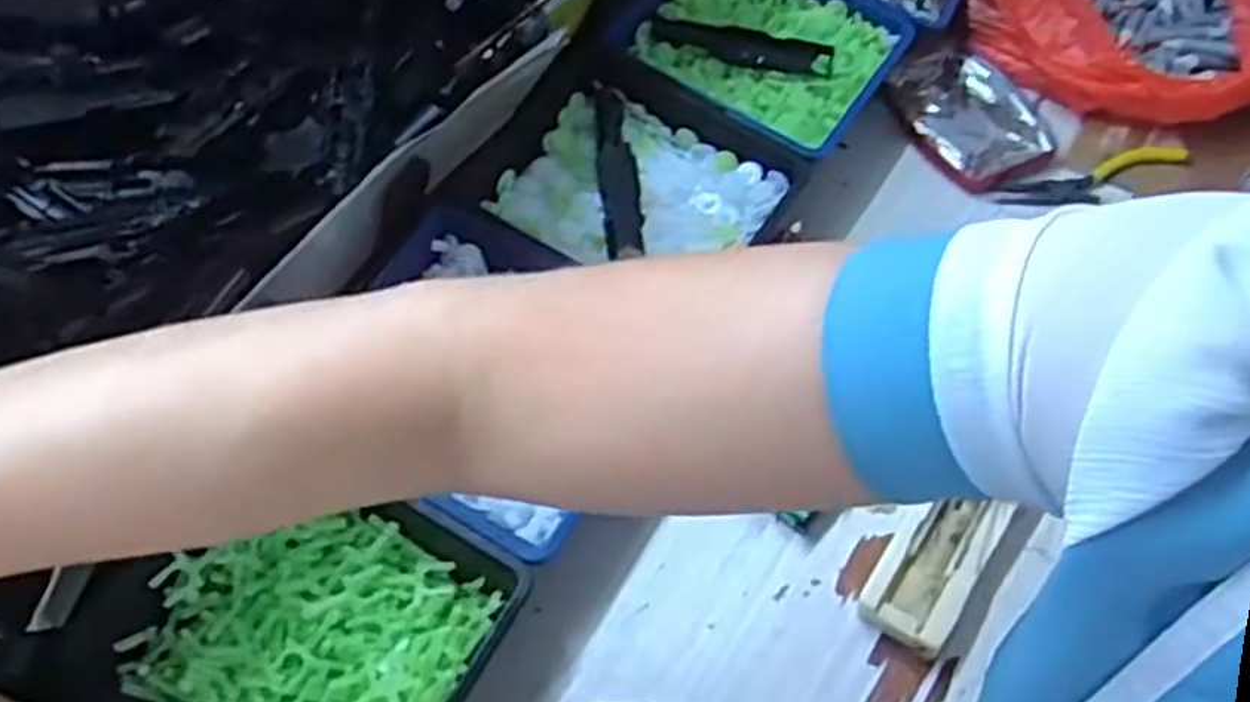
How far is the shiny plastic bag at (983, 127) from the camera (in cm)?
66.3
